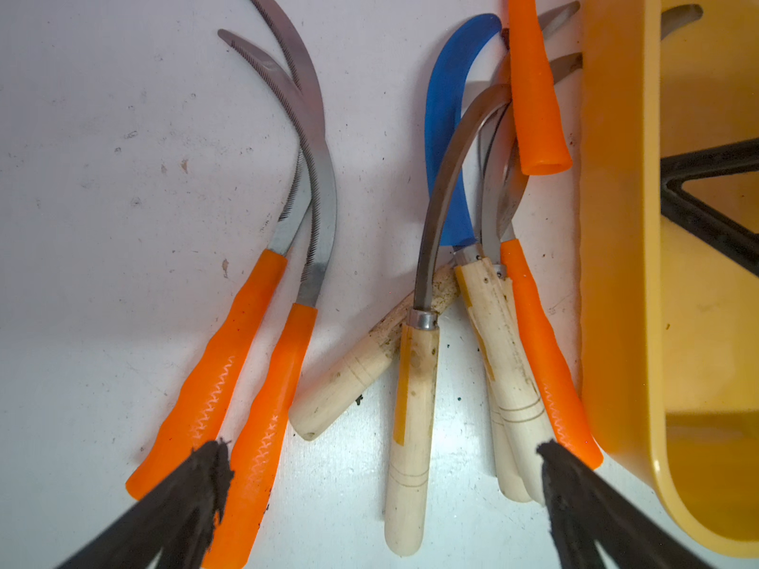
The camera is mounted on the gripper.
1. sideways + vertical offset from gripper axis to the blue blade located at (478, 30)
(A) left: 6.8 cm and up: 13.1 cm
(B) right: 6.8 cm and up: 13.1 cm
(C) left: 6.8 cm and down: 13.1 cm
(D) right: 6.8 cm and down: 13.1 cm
(B)
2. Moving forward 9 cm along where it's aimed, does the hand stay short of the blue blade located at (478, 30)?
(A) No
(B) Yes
(B)
